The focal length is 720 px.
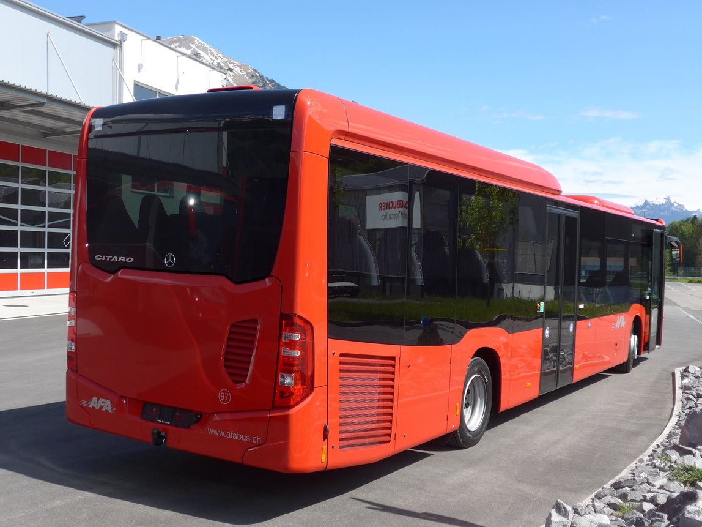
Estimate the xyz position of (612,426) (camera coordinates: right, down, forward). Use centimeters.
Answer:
(306, 190, 843)

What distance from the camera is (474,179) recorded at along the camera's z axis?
279 inches

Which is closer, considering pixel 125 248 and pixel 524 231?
pixel 125 248

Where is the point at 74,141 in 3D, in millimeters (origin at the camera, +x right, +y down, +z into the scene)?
(-9520, -4209, 24860)

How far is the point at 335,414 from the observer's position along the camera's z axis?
200 inches

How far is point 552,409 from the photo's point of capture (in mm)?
9407

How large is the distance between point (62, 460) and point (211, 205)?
2641 millimetres

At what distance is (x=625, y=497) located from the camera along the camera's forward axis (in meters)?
5.38

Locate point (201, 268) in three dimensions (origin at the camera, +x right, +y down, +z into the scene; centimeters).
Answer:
(-106, 3, 512)

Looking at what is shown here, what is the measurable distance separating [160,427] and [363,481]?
173 centimetres

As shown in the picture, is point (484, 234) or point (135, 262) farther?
point (484, 234)

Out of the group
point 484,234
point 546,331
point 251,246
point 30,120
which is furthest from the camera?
point 30,120

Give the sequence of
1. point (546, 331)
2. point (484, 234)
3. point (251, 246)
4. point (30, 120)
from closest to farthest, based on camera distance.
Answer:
point (251, 246) → point (484, 234) → point (546, 331) → point (30, 120)

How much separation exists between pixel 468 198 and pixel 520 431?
9.24 feet

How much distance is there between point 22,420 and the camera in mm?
7270

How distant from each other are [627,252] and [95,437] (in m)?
9.07

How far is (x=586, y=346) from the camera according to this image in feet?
34.2

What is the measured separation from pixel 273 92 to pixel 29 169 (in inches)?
835

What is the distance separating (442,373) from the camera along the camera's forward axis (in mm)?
6352

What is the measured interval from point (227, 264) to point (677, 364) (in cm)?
1176

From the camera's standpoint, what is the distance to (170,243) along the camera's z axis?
5.27 meters

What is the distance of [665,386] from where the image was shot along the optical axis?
1144 cm
